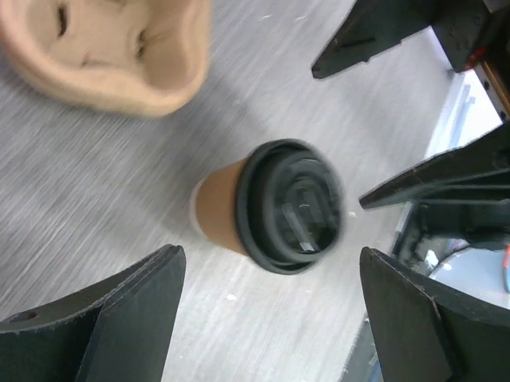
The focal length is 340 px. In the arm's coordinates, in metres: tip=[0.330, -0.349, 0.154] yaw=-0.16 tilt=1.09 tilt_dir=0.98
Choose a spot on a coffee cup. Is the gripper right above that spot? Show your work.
Coffee cup: pixel (269, 207)
Spot straight below the gripper: (155, 243)
Gap right in the picture ≈ 0.027 m
Gap up in the picture ≈ 0.023 m
Picture right, in the arm's axes = (cos(yaw), sin(yaw)) = (cos(-0.16), sin(-0.16)) = (0.987, -0.159)
Picture up, in the arm's axes = (-sin(yaw), cos(yaw)) = (0.159, 0.987)
Move = gap right × picture right + gap up × picture up = 0.027 × (0.987, -0.159) + 0.023 × (0.159, 0.987) = (0.030, 0.018) m
Goal = tip + move = (0.330, -0.349) + (0.030, 0.018) = (0.360, -0.331) m
Distance to move = √(0.030² + 0.018²) = 0.035 m
Lined up (within 0.02 m)? 0.035 ≥ 0.02, so no
